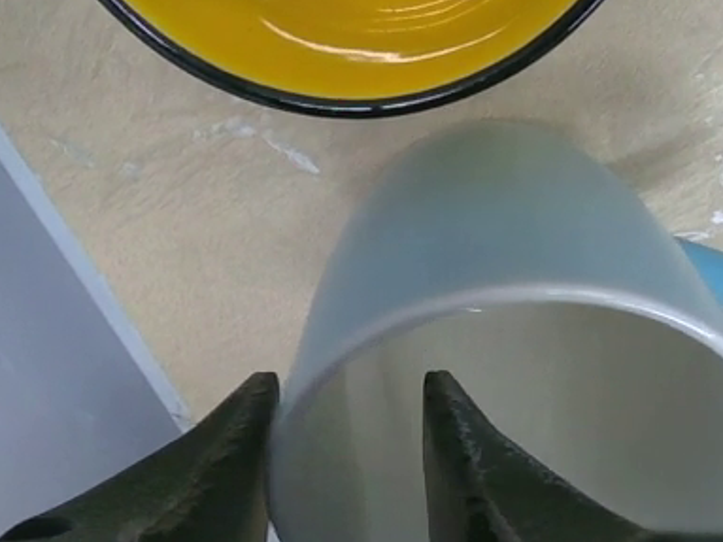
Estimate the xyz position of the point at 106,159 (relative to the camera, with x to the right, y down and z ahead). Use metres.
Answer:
(-0.073, -0.032, 0.213)

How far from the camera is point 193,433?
10.8 cm

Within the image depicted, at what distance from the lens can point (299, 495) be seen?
0.128m

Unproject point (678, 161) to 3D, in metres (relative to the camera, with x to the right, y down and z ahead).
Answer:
(0.084, -0.029, 0.191)

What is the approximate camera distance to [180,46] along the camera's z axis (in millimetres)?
106

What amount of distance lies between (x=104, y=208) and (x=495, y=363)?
123 mm

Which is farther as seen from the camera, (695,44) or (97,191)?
(97,191)

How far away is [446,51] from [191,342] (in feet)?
0.527

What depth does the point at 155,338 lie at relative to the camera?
24.5 cm

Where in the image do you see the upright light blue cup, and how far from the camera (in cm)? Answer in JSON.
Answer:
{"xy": [535, 297], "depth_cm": 9.5}

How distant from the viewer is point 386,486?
0.158 m

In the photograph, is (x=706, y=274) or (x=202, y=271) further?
(x=202, y=271)

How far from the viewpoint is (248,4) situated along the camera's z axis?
0.391 feet

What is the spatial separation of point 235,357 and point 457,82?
0.163m

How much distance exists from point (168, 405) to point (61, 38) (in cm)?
13.1

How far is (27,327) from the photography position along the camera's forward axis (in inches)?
9.43

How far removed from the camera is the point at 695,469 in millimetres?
130
